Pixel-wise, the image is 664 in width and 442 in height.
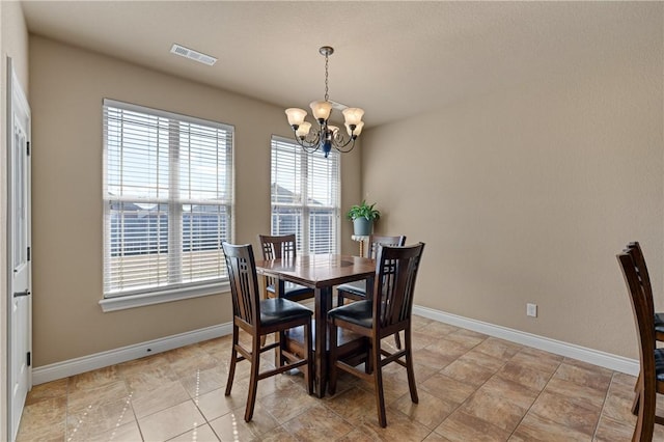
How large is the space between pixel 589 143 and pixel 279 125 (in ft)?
10.8

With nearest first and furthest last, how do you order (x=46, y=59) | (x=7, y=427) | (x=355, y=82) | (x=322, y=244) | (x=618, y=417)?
(x=7, y=427) → (x=618, y=417) → (x=46, y=59) → (x=355, y=82) → (x=322, y=244)

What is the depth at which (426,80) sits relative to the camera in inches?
129

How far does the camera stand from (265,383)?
249cm

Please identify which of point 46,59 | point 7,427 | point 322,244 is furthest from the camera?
point 322,244

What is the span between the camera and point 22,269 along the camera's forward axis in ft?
6.96

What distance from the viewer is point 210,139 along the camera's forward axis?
3.46 meters

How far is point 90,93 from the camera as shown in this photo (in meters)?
2.72

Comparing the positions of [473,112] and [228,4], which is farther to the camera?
[473,112]

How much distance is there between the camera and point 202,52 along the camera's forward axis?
2.74 metres

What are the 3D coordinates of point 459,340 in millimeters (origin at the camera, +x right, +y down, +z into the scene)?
(1379, 1300, 3418)

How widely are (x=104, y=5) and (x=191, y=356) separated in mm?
2884

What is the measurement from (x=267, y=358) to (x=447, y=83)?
332 cm

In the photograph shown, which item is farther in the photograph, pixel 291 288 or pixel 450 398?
pixel 291 288

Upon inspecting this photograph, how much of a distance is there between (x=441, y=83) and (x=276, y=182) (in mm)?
2217

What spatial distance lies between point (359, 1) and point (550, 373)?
3315 millimetres

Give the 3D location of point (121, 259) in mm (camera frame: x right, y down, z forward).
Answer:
(-1935, 358, 2902)

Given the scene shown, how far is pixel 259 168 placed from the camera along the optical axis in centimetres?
383

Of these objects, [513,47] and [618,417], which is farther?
[513,47]

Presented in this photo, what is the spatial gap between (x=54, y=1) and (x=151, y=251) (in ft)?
6.61

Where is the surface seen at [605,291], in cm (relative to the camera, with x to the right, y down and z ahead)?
(248, 63, 286)

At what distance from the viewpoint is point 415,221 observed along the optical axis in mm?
4355

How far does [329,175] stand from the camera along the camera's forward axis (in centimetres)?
473
